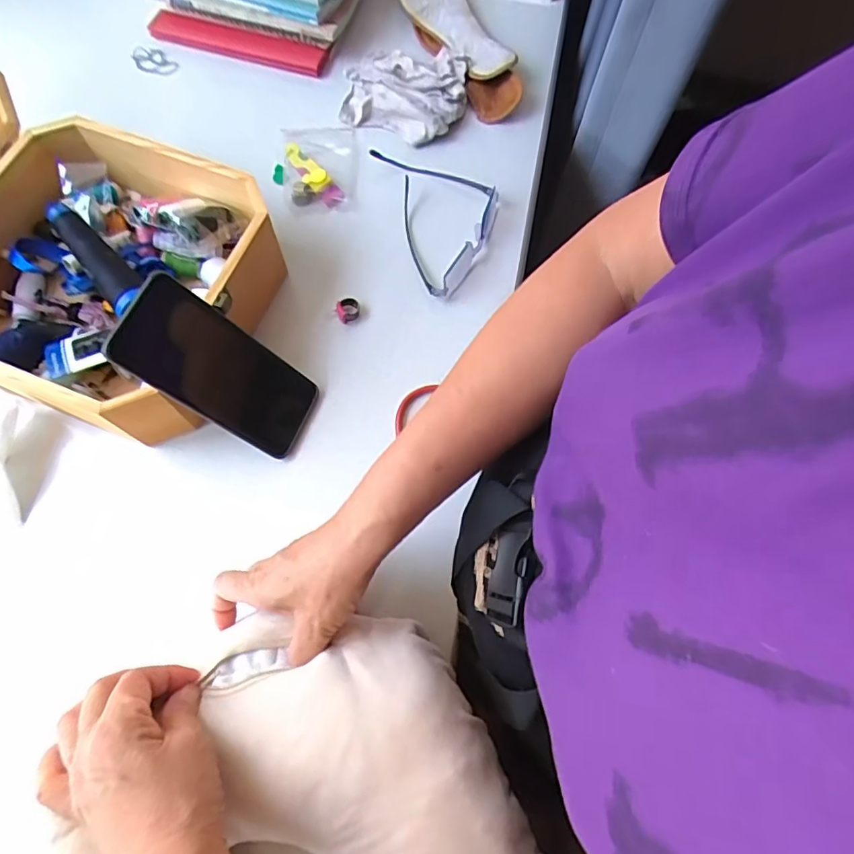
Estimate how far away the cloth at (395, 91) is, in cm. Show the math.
Endpoints: (341, 103), (468, 103)
Real span ≈ 13.9 cm
Apparent span = 468 - 341 = 127 px
Focal length ≈ 540 px
Depth = focal length · real span / apparent span = 540 · 13.9 / 127 = 59.1 cm
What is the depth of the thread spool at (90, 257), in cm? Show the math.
Endpoints: (57, 202), (131, 302)
Real span ≈ 10.9 cm
Apparent span = √((131 - 57)² + (302 - 202)²) = 124 px
Depth = focal length · real span / apparent span = 540 · 10.9 / 124 = 47.5 cm
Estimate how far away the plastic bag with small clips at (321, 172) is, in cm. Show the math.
Endpoints: (274, 167), (357, 167)
Real span ≈ 8.8 cm
Apparent span = 357 - 274 = 83 px
Depth = focal length · real span / apparent span = 540 · 8.8 / 83 = 57.3 cm
